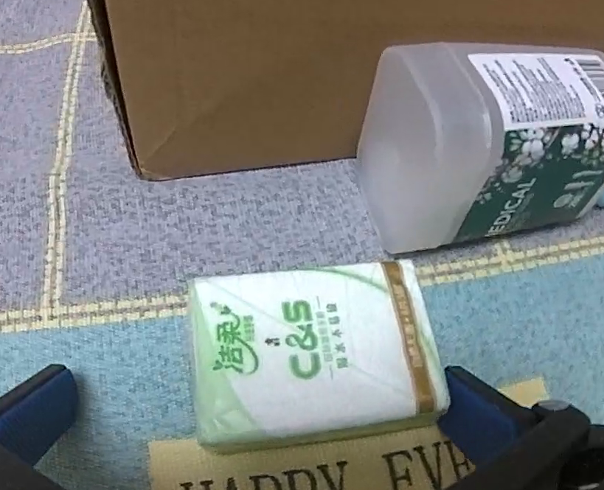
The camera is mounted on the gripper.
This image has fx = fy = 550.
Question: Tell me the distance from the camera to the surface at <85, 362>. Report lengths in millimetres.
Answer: 149 millimeters

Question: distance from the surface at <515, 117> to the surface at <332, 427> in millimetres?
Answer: 90 millimeters

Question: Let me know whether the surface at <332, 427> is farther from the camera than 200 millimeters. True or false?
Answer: false

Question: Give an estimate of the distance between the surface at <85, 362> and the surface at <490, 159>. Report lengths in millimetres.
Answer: 126 millimeters

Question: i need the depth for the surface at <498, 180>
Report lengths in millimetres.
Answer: 146 millimeters

